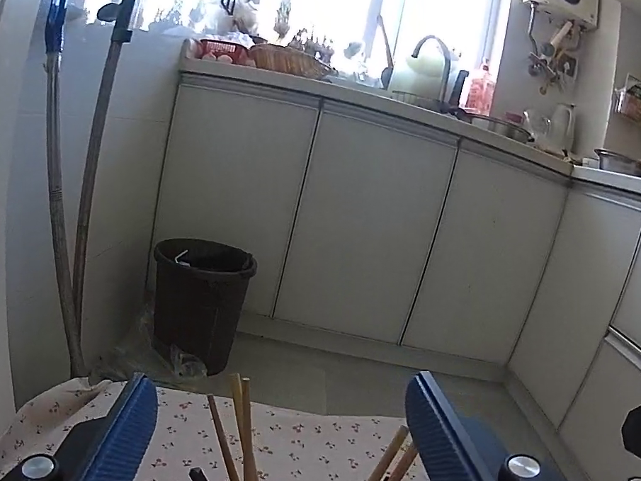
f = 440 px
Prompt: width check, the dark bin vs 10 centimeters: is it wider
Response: yes

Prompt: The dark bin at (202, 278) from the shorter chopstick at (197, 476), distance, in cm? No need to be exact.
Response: 75

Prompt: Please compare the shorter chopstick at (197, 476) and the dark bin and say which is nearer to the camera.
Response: shorter chopstick

